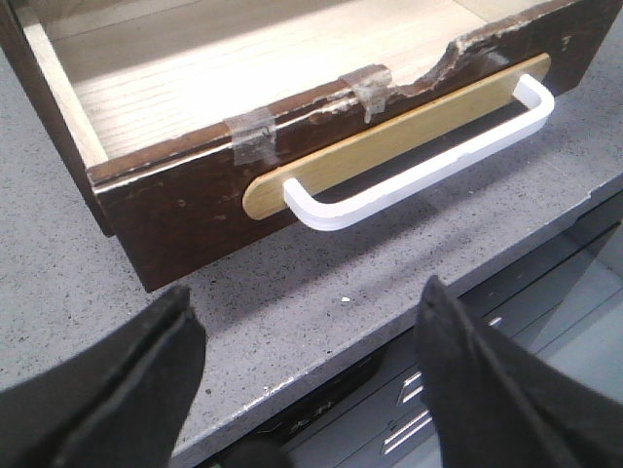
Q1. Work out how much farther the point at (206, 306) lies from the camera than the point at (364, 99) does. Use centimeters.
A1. 13.2 centimeters.

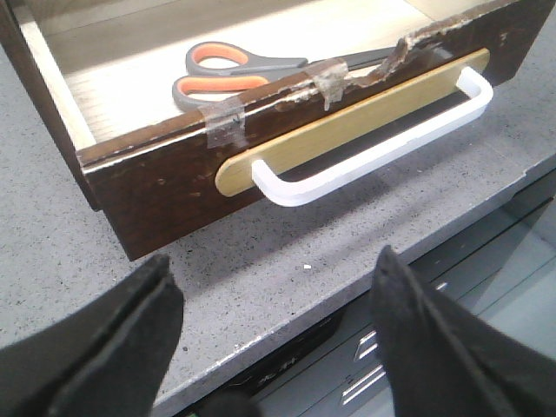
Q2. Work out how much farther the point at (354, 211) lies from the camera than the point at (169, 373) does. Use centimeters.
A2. 8.8 centimeters.

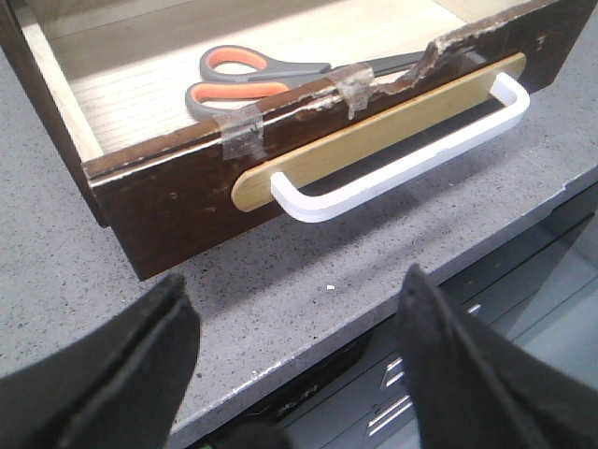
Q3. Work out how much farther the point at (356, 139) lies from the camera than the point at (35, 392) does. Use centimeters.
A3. 16.9 centimeters.

